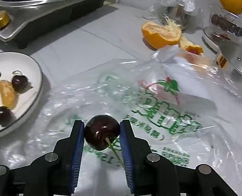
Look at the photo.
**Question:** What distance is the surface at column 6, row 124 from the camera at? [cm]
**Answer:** 18.9 cm.

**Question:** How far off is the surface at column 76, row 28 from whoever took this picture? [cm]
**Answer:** 41.6 cm.

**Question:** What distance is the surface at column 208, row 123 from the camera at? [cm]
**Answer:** 22.5 cm.

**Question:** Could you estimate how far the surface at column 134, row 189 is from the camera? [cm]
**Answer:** 7.0 cm.

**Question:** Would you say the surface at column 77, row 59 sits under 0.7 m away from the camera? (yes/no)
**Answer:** Yes.

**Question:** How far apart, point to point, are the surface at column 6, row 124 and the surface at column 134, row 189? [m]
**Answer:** 0.196 m.

